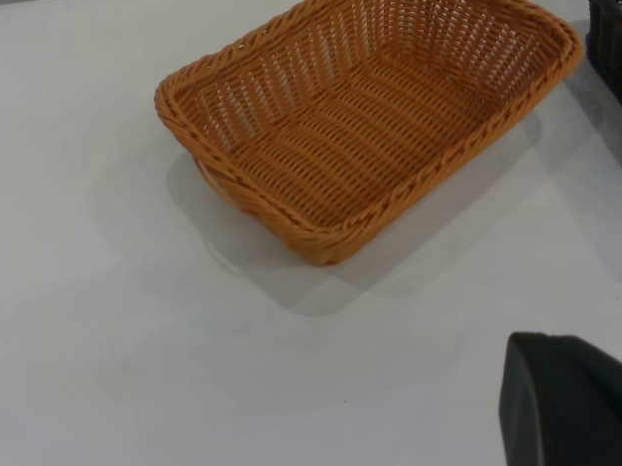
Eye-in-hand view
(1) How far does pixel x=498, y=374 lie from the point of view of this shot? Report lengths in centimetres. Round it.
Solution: 43 centimetres or so.
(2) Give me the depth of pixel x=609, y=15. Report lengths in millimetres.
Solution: About 543 millimetres.
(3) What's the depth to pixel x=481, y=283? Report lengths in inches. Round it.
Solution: Depth: 19 inches.
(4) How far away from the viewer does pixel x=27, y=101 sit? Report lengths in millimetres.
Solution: I'd say 605 millimetres.
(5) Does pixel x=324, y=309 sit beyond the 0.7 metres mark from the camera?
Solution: No.
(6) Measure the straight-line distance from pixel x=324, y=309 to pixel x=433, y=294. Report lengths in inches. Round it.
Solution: Close to 3 inches.
